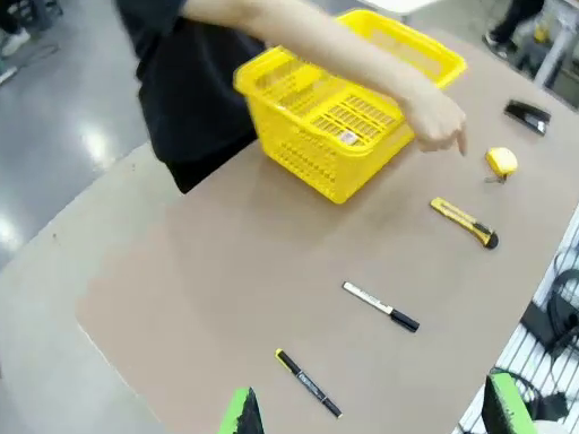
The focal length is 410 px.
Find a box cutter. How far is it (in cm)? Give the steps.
Position in the image: (465, 223)
Endpoints: (435, 199), (496, 245)
Span in pixels = sqrt((496 - 435)^2 + (245 - 199)^2) = 76 px
Real span ≈ 14.3 cm
Distance from the camera = focal length * real span / span in pixels = 410 * 14.3 / 76 = 77.1 cm
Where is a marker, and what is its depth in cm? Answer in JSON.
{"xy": [380, 306], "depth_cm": 63.8}
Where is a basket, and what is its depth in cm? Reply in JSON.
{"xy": [329, 118], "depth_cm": 80.6}
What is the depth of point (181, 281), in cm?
62.1
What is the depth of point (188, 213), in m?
0.677
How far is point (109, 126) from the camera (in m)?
1.915
